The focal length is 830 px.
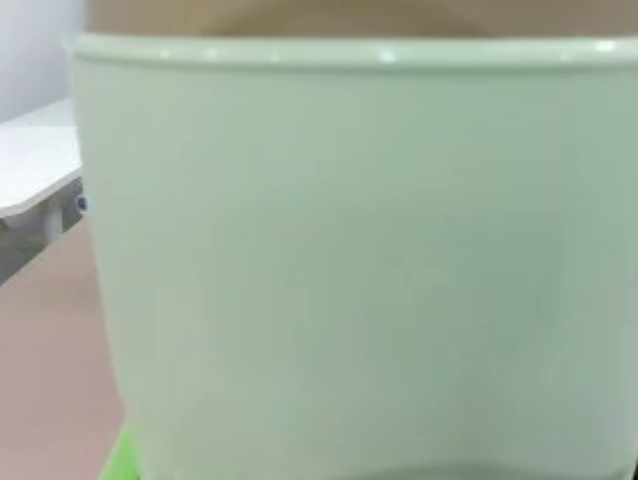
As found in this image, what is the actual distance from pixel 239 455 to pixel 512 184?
4.1 cm

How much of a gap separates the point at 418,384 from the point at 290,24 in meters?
0.04

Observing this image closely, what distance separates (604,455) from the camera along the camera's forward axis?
0.301 ft

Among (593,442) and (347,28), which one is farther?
(593,442)

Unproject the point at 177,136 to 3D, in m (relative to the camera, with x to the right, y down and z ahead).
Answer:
(-0.013, -0.009, 0.073)

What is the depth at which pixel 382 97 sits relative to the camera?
0.07m

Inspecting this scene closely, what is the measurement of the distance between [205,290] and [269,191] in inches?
0.53

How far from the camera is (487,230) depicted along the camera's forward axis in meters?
0.07

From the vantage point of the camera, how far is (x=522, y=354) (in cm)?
7.8

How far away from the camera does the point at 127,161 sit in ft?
0.26

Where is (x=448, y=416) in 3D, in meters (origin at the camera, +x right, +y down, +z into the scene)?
(0.013, 0.017, 0.080)

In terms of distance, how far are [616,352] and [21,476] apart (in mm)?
456

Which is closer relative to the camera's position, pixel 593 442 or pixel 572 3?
pixel 572 3

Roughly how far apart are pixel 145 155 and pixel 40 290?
0.73 metres

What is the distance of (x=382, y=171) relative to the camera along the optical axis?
69 mm

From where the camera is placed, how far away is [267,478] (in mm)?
86

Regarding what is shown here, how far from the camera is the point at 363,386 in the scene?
0.256ft

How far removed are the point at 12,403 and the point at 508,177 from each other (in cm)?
54.7

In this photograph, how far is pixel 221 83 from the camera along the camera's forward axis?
2.71 inches

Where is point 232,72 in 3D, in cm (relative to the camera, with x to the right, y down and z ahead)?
(-0.7, -1.4, 6.8)
